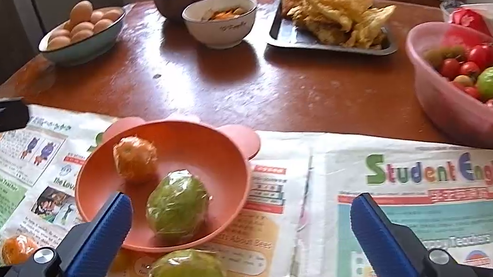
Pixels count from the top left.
the wrapped green fruit_width: 44 millimetres.
farther object (the wrapped green fruit | the orange plastic bowl): The orange plastic bowl.
the orange plastic bowl near <94, 180> to the wrapped green fruit near <177, 207> dist: 105 millimetres.
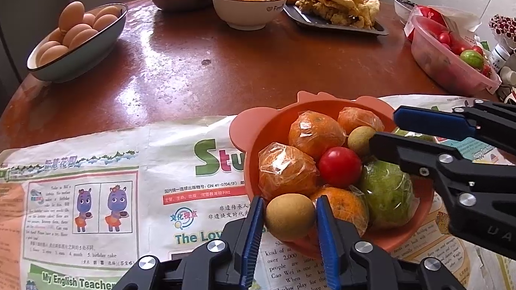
the red tomato_width: 29 millimetres.
farther object (the round red-brown table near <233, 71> | the orange bowl): The round red-brown table.
the red tomato near <340, 166> to the orange bowl near <252, 135> dist: 66 millimetres.
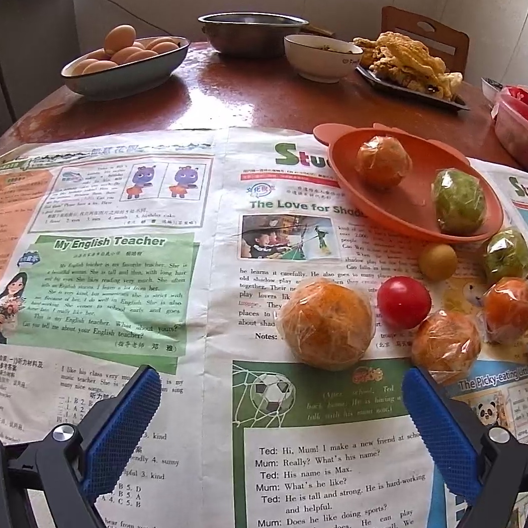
the wrapped orange_width: 44 millimetres.
farther object (the newspaper | the wrapped orange): The newspaper.
the newspaper near <104, 278> to the wrapped orange near <327, 323> dist: 130 millimetres.
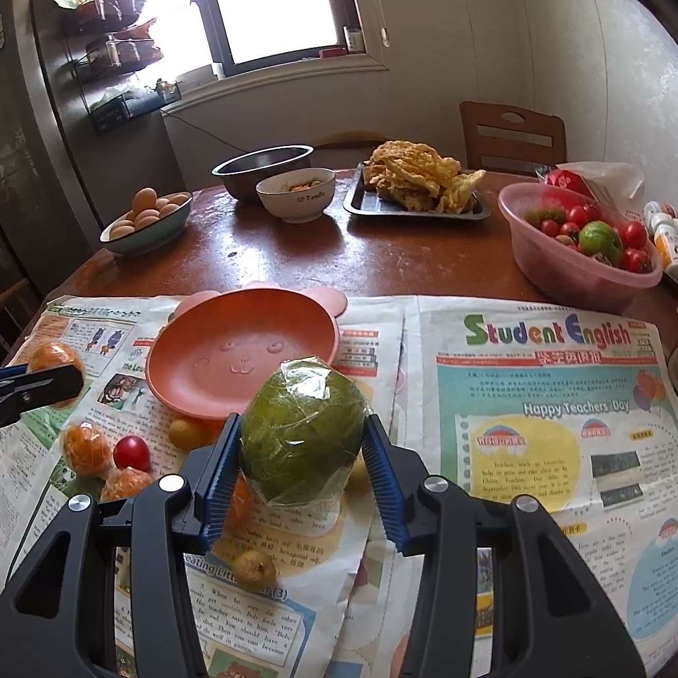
farther object (the wrapped green fruit near <302, 433> | the small red fruit near <132, 452>): The small red fruit.
the wrapped green fruit near <302, 433> to the small red fruit near <132, 452> dist: 160 millimetres.
